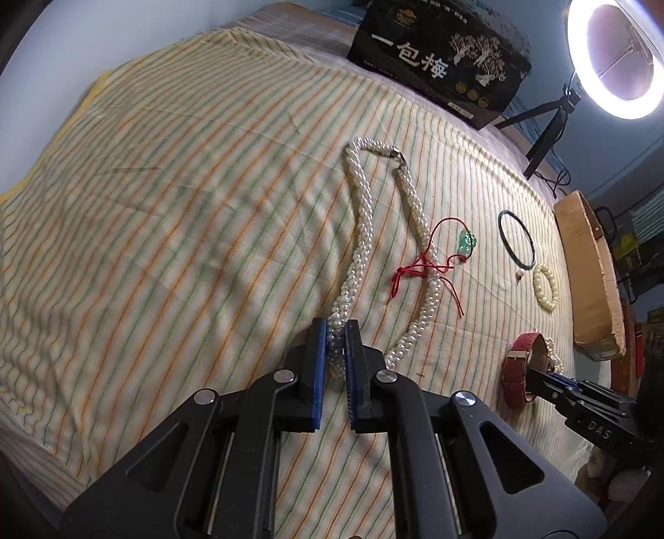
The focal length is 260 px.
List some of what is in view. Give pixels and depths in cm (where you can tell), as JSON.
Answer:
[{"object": "long twisted pearl necklace", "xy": [361, 231]}, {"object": "ring light", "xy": [577, 42]}, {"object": "striped cloth", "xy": [165, 207], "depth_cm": 11.8}]

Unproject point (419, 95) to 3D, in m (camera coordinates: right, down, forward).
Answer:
(0.118, -0.225, 0.279)

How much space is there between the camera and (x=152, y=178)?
4.72 inches

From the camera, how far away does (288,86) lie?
7.32 inches

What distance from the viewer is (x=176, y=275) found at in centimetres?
10.9

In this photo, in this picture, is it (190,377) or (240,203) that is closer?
(190,377)

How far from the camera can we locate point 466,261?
0.589 ft

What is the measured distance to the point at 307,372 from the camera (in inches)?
3.22

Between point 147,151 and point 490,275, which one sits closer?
point 147,151

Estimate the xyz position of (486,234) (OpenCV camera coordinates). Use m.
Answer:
(0.142, -0.025, 0.204)

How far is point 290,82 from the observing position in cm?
19.0

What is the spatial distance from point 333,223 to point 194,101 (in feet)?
0.48

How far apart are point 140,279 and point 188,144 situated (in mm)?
91

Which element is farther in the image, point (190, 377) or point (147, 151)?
point (147, 151)

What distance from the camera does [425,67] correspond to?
248 mm

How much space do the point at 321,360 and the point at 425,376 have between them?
8.1cm

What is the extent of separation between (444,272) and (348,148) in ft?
0.37

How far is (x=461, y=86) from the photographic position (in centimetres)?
25.9
